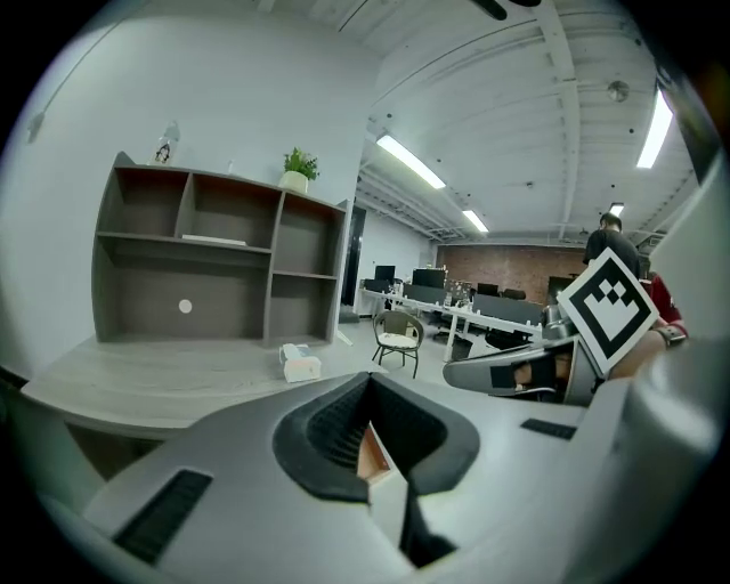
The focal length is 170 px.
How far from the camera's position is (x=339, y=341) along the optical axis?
713mm

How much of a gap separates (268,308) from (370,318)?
376.2 centimetres

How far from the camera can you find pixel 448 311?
2192 millimetres

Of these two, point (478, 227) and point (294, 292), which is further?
point (478, 227)

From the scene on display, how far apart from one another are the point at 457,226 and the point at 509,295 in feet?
8.289

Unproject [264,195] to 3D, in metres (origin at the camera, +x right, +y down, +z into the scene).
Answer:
(-0.353, -0.336, 0.504)

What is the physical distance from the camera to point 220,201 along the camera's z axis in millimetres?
456

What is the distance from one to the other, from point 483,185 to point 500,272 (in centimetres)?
268.1

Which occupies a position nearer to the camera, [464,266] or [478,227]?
[478,227]

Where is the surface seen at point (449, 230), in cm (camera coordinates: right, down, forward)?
(239.4, -172.5, 443.2)

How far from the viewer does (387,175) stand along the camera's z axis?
2.576 meters

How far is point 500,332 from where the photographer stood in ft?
6.601

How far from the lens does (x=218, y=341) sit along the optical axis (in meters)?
0.483

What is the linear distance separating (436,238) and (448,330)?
2815mm

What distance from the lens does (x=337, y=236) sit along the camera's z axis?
2.247ft

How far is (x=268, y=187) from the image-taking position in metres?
0.457

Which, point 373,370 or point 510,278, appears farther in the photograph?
point 510,278
